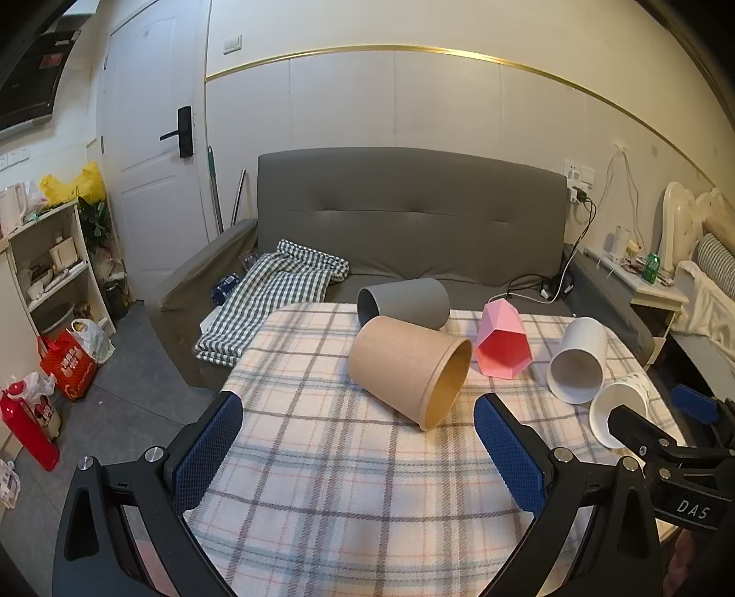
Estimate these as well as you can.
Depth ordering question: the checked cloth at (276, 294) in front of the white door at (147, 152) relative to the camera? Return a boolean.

true

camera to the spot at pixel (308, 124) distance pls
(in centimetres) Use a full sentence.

The estimated depth of the spot at pixel (308, 124) from the camera is 87.0 centimetres.

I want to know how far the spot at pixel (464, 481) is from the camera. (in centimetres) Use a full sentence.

The spot at pixel (464, 481) lies at roughly 18.9 centimetres from the camera.

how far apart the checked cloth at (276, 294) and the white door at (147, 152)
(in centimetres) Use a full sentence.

Measured in 3D, the distance from the checked cloth at (276, 294) to the white door at (147, 152) is 115.4 centimetres.

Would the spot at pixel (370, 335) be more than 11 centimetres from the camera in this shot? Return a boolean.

true

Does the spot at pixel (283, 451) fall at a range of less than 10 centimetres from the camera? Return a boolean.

false

